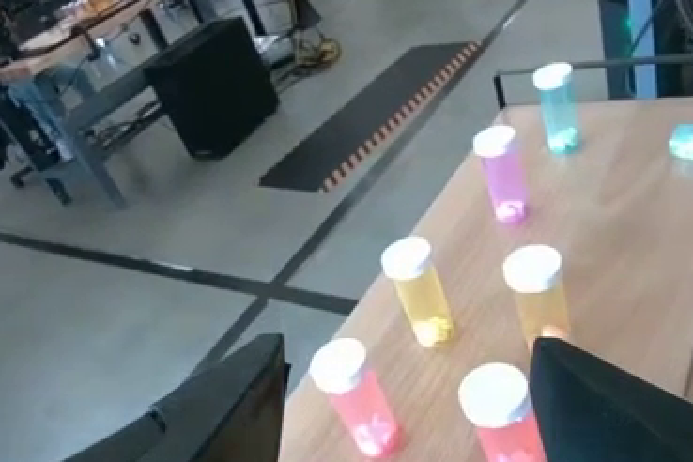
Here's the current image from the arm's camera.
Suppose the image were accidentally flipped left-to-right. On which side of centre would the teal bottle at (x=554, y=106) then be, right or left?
left
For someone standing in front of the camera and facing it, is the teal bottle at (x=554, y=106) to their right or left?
left
